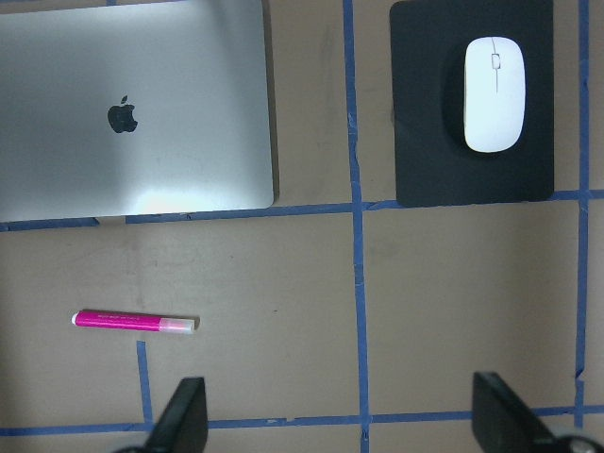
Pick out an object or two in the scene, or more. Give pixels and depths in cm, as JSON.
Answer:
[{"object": "mouse", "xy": [494, 94], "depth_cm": 42.9}, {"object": "pen", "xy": [134, 322], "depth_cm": 48.2}, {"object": "notebook", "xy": [132, 105], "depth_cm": 45.5}]

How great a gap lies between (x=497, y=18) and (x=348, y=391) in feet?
1.394

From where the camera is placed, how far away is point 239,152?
1.500 feet

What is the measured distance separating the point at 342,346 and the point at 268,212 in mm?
169

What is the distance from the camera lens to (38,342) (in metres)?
0.493

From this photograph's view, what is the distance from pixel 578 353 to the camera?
48.0 centimetres

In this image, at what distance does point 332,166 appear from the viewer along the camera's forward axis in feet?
1.520

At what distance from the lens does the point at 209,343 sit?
48.9 cm

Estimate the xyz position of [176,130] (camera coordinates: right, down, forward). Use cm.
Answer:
(-13.3, -10.0, 45.7)

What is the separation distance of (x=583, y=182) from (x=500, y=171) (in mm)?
88

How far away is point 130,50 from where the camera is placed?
0.449m

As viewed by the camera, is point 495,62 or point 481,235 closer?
point 495,62

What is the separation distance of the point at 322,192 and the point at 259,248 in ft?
0.299

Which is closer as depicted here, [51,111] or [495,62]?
[495,62]

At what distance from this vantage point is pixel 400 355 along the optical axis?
485 millimetres

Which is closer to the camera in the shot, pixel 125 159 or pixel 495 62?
pixel 495 62

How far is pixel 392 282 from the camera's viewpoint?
1.563ft

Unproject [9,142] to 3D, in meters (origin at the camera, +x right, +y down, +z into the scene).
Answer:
(-0.310, -0.088, 0.460)
